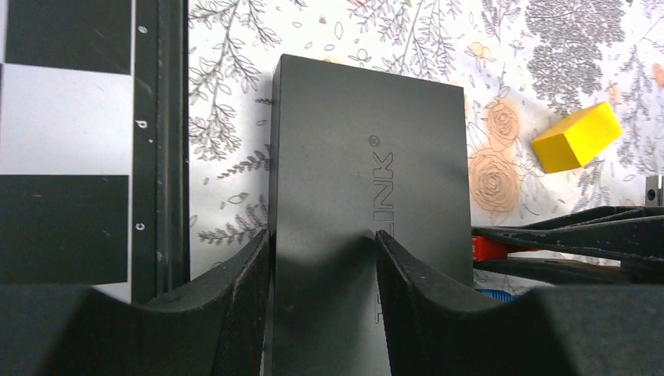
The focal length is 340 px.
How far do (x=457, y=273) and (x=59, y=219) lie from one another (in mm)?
162

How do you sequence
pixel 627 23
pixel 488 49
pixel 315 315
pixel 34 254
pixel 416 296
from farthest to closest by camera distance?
pixel 627 23 > pixel 488 49 > pixel 315 315 > pixel 34 254 > pixel 416 296

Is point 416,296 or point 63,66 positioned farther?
point 63,66

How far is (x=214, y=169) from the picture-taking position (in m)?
0.158

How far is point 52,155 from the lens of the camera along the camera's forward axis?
0.107 metres

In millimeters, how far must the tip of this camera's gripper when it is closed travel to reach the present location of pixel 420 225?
45

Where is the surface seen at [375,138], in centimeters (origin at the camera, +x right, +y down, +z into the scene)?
(1.9, -2.5, 15.7)

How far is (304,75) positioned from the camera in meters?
0.149

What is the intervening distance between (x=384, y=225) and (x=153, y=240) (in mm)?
94

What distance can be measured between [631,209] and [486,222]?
0.069m

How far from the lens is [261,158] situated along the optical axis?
166 millimetres

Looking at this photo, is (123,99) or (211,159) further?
(211,159)

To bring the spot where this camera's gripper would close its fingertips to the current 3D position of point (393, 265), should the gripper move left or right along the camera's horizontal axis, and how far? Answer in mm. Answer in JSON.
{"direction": "right", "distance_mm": 21}

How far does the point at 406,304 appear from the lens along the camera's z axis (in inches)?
3.46

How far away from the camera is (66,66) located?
111 mm

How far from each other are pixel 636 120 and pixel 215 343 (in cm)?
34.4

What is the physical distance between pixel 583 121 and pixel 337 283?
189 millimetres

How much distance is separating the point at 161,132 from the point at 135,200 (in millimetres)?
25

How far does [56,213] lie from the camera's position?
0.344ft

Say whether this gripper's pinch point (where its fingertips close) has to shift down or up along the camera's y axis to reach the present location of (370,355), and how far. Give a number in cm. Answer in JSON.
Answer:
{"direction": "down", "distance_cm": 5.1}

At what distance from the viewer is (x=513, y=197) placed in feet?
0.704

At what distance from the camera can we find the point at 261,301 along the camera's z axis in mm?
110

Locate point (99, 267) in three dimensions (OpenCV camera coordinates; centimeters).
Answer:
(-7.5, 2.4, 10.7)

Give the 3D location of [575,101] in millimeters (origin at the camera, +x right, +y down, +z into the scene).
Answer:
(179, -67, 246)

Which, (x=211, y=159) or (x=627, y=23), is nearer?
(x=211, y=159)

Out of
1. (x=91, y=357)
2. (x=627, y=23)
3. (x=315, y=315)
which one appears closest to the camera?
(x=91, y=357)

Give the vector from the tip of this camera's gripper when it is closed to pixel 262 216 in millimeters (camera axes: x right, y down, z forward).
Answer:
(-32, -7, 13)
